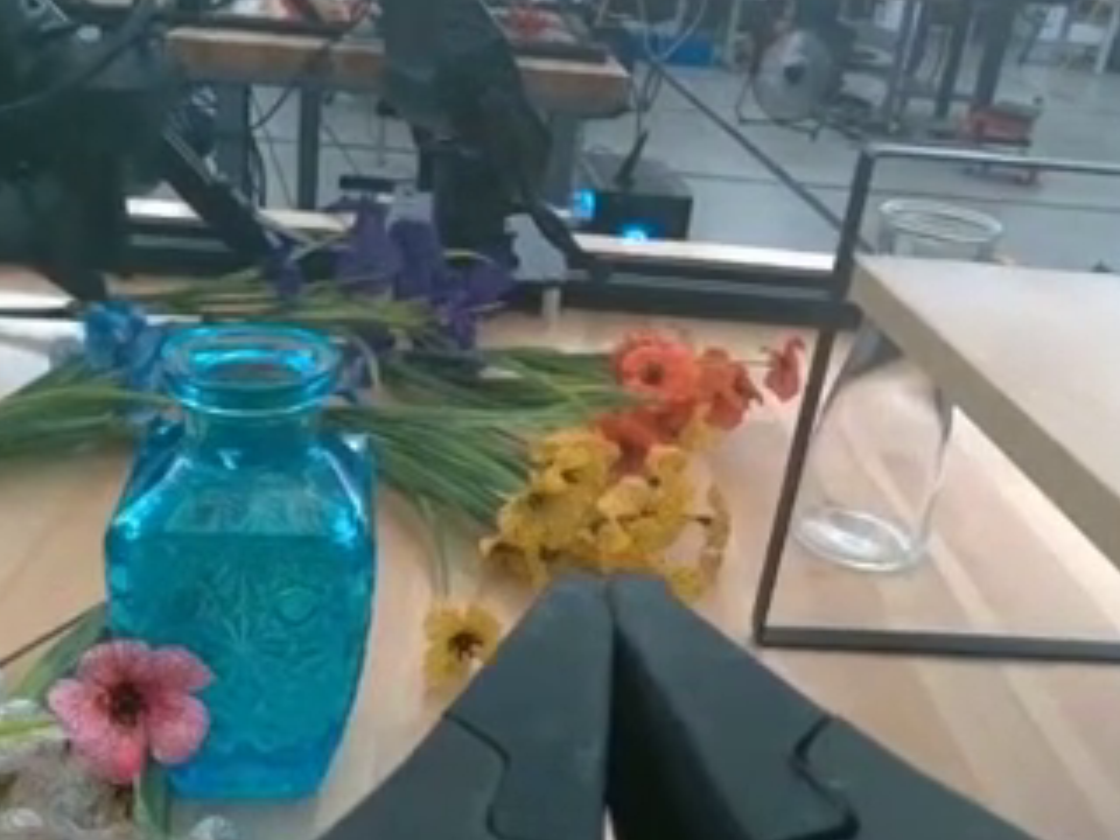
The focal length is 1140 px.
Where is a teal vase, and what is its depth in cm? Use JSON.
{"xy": [239, 540], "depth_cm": 27.5}
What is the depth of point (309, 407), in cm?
28.6
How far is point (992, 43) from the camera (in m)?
3.918
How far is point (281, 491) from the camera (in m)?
0.282
